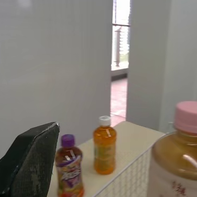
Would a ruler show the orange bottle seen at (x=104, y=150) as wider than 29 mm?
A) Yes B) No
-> A
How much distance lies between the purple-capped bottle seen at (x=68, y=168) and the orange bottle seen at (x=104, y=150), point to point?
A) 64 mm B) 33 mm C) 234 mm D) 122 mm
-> D
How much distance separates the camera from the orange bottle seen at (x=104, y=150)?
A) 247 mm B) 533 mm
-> B
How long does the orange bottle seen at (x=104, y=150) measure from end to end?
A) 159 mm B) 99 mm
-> A
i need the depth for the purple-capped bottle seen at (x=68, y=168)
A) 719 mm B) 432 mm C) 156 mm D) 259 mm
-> B
